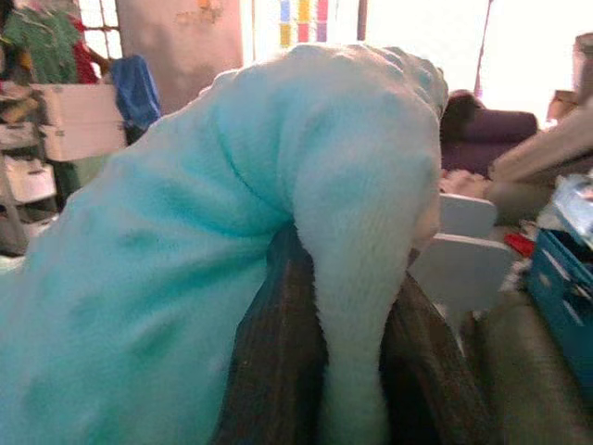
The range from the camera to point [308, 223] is 6.9 cm.
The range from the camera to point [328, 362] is 6.0 cm.
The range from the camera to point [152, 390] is 7.8 cm.
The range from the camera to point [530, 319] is 90.6 cm.
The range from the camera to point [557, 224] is 91.7 cm.
